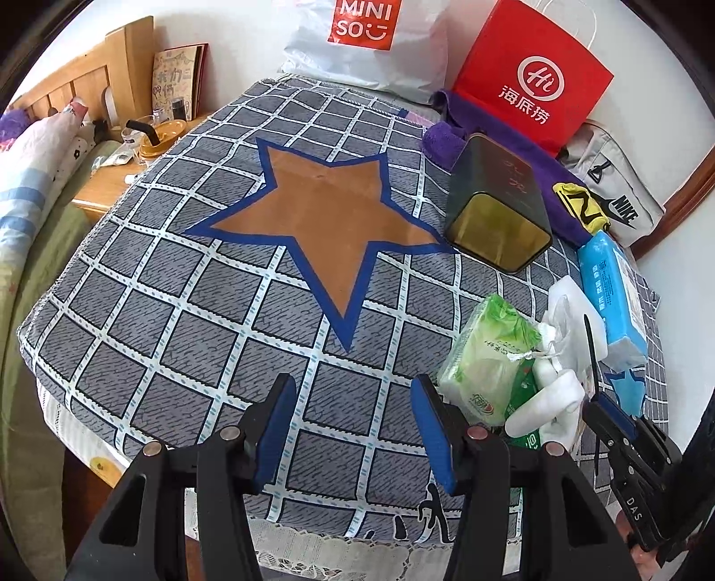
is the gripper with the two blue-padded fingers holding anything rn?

No, its fingers are open and empty.

please estimate depth for the surface at (163, 311)
Tell me briefly.

It's about 13.3 centimeters away.

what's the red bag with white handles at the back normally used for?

It's used for carrying purchases or other items.

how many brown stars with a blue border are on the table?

Just one.

